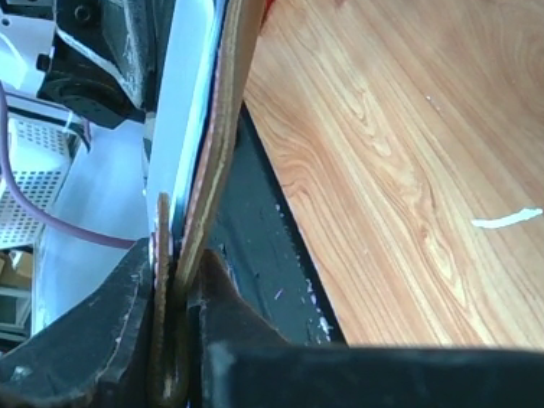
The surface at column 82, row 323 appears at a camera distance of 9 cm.
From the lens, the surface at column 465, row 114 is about 30 cm away.
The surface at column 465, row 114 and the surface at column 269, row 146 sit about 17 cm from each other.
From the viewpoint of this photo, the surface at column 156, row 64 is 18 cm away.
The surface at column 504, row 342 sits 26 cm from the camera.
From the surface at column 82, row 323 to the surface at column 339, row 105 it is 32 cm.
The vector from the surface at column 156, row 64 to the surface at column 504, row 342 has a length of 18 cm.
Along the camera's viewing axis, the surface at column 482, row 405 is 4 cm out.
